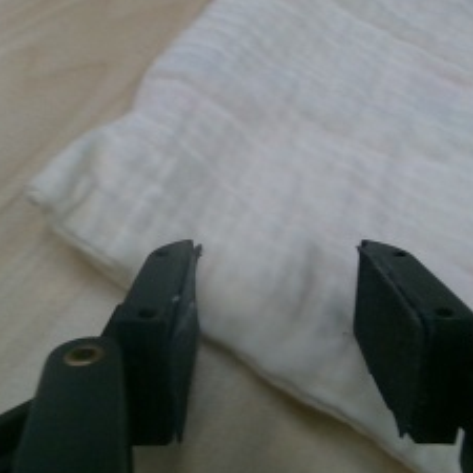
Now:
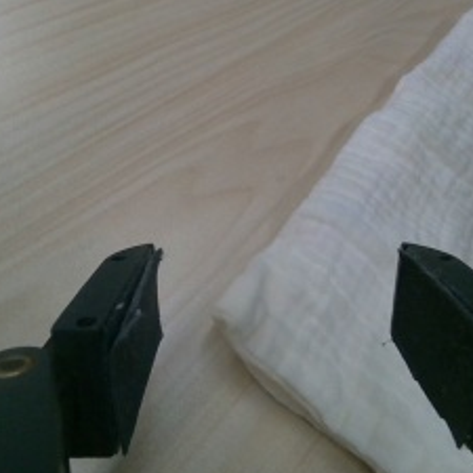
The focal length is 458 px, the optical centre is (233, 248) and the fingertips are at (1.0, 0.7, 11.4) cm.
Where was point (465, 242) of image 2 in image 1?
[364, 89]
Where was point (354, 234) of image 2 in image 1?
[210, 86]
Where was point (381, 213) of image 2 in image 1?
[248, 61]
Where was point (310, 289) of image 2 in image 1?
[151, 153]
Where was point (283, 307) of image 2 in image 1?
[117, 178]
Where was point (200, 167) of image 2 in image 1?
[42, 45]
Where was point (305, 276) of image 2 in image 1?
[147, 139]
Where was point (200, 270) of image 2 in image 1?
[35, 157]
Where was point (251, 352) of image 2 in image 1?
[71, 232]
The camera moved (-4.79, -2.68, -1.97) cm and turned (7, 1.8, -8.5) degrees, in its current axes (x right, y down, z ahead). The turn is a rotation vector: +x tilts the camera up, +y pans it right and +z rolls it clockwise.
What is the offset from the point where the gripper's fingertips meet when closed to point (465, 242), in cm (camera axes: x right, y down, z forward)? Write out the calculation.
Same point in image 1: (364, 89)
Lens distortion: small
With the camera's turn undone = (364, 89) rotated by (-7, -1.8, 8.5) degrees = (362, 169)
Disparity in x = 362 - 465 = -103 px
Pixels from centre = 362 - 233 = 129 px
Depth = (focal length * move right - pixels from centre * move ahead) / disparity = (458 * (-4.79) - 129 * (-1.97)) / (-103) = (-2193.82 - (-254.13)) / (-103) = -1939.69 / (-103) = 18.8 cm
Right of the camera = (x - centre x) * depth / focal length = (465 - 233) * 18.8 / 458 = 9.5 cm
Down from the camera = (y - centre y) * depth / focal length = (242 - 248) * 18.8 / 458 = -0.2 cm
Offset = (right, down, depth) - fingertips = (9.5, -0.2, 18.8) - (1.0, 0.7, 11.4) = (8.5, -0.9, 7.4) cm
Is that point where the fingertips would close? no
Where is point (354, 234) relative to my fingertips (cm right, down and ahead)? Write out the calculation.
Same point in image 1: (210, 86)
Lens distortion: small
With the camera's turn undone = (210, 86) rotated by (-7, -1.8, 8.5) degrees = (216, 144)
Disparity in x = 216 - 354 = -138 px
Pixels from centre = 216 - 233 = -17 px
Depth = (focal length * move right - pixels from centre * move ahead) / disparity = (458 * (-4.79) - (-17) * (-1.97)) / (-138) = (-2193.82 - 33.49) / (-138) = -2227.31 / (-138) = 16.1 cm
Right of the camera = (x - centre x) * depth / focal length = (354 - 233) * 16.1 / 458 = 4.3 cm
Down from the camera = (y - centre y) * depth / focal length = (234 - 248) * 16.1 / 458 = -0.5 cm
Offset = (right, down, depth) - fingertips = (4.3, -0.5, 16.1) - (1.0, 0.7, 11.4) = (3.3, -1.2, 4.7) cm
Is that point where the fingertips would close? no
